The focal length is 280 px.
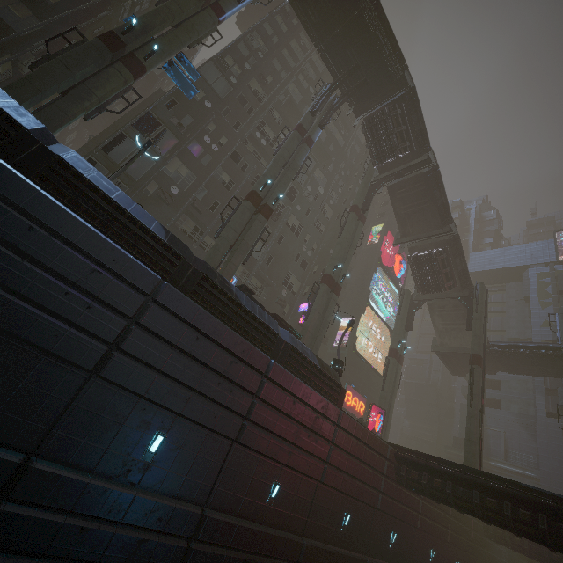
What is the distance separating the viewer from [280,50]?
34.0 m

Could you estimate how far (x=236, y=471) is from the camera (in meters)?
11.3

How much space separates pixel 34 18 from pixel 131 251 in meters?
20.7

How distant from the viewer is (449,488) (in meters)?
16.1

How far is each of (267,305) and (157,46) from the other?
2033 cm

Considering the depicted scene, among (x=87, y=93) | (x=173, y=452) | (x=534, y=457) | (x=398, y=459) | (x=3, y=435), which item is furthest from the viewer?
(x=534, y=457)

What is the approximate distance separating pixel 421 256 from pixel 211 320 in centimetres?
2517

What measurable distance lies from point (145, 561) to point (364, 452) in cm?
1234

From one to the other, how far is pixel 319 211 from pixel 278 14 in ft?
74.9

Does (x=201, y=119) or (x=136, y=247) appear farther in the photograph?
(x=201, y=119)

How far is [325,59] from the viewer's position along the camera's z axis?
26.1m

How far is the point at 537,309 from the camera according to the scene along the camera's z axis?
41562mm

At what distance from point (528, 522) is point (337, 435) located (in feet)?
32.1

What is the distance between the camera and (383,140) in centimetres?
2608

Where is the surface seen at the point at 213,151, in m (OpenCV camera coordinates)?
(-6.23, -11.85, 25.72)

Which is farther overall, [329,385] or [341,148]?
[341,148]

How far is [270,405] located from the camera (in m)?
12.7

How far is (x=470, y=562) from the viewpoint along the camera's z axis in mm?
25625

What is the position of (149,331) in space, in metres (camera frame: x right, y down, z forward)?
(-4.55, 1.71, 9.66)

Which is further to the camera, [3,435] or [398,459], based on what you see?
[398,459]

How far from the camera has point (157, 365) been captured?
31.6 ft

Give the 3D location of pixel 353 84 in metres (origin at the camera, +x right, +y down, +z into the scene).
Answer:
(6.65, -18.33, 26.12)

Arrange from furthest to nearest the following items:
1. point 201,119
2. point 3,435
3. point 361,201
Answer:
point 361,201, point 201,119, point 3,435
